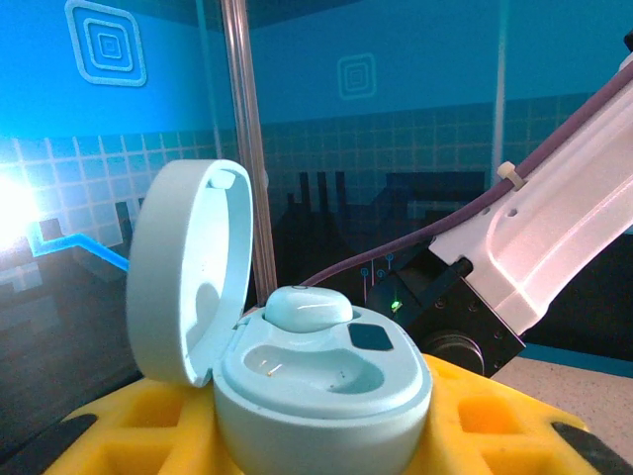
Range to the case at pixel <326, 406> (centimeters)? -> 5.4 centimeters
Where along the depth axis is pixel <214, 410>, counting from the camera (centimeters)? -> 6.3 centimeters
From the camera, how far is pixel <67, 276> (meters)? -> 0.559 meters
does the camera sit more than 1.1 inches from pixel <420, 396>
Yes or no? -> yes
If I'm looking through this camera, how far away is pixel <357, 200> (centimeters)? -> 76.9 centimeters
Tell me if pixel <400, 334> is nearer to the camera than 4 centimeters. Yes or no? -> no
